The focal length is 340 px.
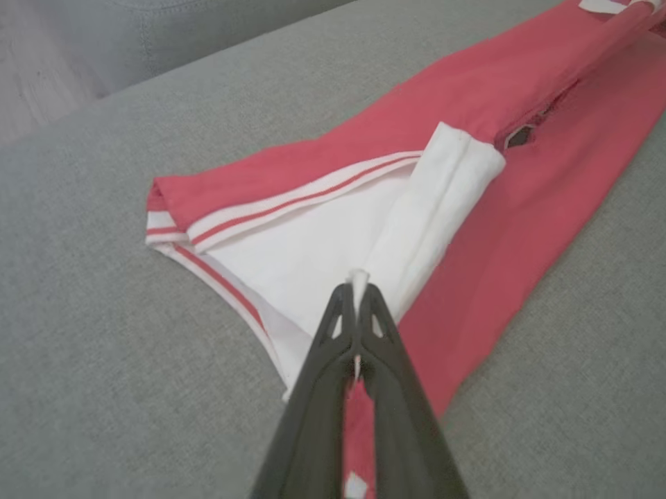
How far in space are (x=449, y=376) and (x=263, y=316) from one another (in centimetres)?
9.5

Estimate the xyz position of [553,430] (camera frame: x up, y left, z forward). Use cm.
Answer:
(-8.8, -10.7, 15.1)

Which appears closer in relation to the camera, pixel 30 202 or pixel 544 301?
pixel 544 301

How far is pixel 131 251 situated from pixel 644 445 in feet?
0.950

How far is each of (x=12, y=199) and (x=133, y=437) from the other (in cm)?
17.8

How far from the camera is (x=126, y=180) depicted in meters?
0.221

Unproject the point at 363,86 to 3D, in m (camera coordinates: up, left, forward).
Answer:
(0.124, -0.024, 0.261)

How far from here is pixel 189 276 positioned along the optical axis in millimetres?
184

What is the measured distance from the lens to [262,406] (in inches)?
6.03

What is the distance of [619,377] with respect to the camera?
0.536ft

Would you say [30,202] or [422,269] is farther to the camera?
[30,202]

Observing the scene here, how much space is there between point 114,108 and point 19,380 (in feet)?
0.665

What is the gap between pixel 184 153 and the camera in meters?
0.230

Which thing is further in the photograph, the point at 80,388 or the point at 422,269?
the point at 80,388

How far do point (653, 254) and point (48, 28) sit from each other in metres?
1.409

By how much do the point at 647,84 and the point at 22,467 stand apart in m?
0.470

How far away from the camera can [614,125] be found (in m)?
0.233

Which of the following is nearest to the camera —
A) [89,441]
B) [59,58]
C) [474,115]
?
[89,441]

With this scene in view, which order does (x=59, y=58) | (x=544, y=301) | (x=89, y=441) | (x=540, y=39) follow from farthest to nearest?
(x=59, y=58), (x=540, y=39), (x=544, y=301), (x=89, y=441)

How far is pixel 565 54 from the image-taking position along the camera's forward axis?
0.222 m

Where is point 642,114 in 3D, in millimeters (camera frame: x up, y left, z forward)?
(105, -238, 242)

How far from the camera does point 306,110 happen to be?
24.8 cm

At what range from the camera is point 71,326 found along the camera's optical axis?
173 millimetres
